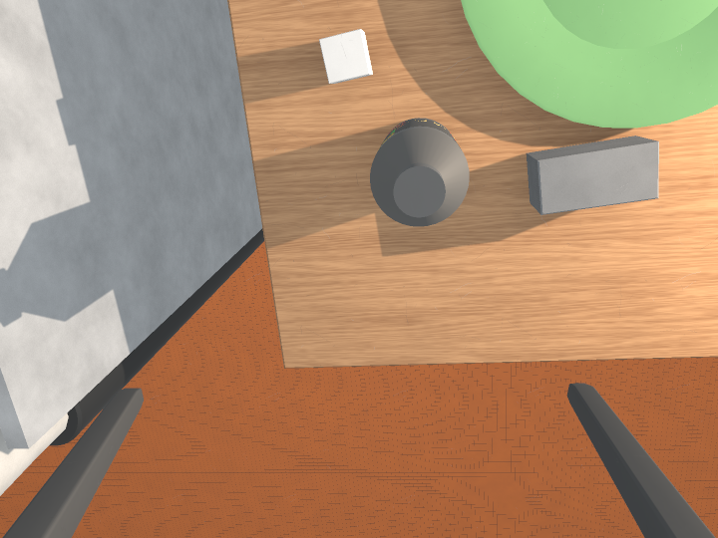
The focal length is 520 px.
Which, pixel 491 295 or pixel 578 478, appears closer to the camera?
pixel 491 295

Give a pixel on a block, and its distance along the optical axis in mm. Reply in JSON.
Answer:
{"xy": [346, 56], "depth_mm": 390}

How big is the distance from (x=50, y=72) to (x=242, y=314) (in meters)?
0.991

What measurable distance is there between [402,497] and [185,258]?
1.158m

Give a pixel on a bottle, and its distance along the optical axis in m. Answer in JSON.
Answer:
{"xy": [419, 173], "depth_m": 0.300}

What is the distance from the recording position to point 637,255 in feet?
1.472

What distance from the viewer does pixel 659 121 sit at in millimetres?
393

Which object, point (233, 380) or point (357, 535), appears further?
point (357, 535)

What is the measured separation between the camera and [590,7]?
1.271 ft

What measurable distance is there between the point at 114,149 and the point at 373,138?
1.098ft

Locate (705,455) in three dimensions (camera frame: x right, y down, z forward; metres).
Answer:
(0.950, 0.513, 1.440)

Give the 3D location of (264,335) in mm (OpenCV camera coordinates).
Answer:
(-262, 184, 1457)

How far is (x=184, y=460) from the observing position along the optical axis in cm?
163.6

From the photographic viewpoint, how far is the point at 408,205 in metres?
0.306

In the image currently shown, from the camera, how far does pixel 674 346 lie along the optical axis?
0.473m

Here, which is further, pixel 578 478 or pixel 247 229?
pixel 578 478

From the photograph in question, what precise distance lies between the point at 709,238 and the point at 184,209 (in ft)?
2.113

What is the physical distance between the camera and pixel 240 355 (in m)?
1.487

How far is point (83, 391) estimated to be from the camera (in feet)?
1.727
